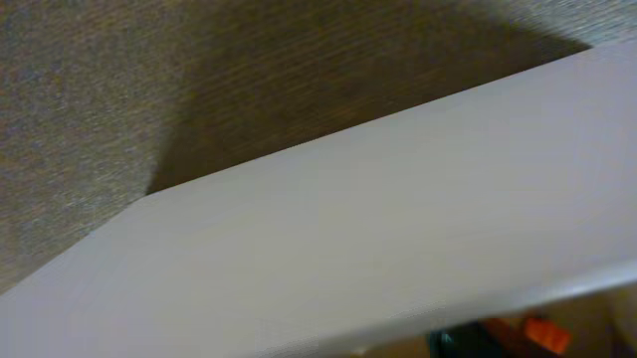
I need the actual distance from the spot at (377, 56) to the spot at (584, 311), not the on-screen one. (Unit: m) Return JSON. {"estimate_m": 0.153}
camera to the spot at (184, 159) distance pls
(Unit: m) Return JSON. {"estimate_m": 0.131}
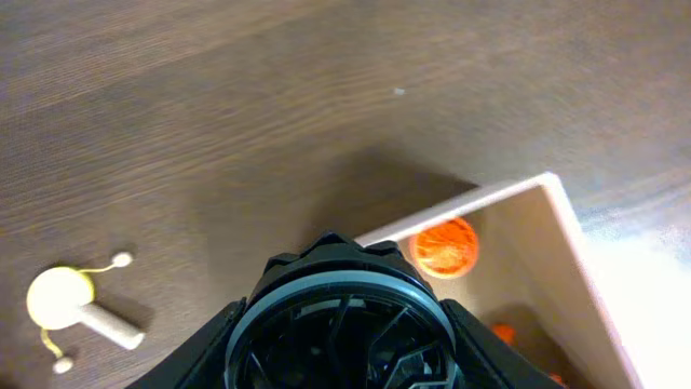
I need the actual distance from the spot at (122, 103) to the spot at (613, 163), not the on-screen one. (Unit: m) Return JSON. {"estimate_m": 0.447}
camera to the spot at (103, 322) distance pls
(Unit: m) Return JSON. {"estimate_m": 0.288}
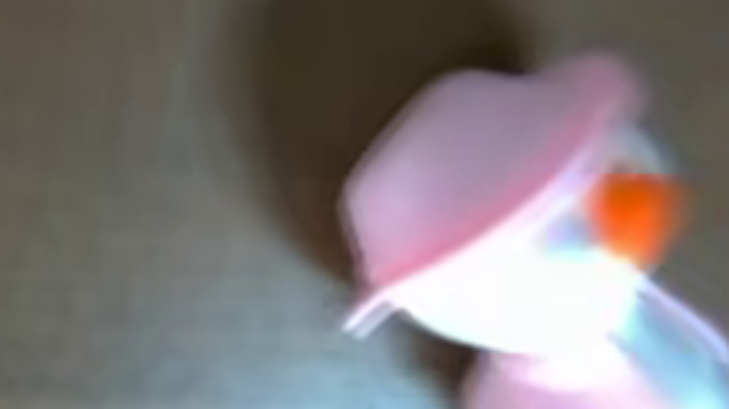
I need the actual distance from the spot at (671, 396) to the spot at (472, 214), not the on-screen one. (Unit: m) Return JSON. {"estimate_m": 0.060}
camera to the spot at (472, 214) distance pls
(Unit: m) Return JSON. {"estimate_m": 0.171}
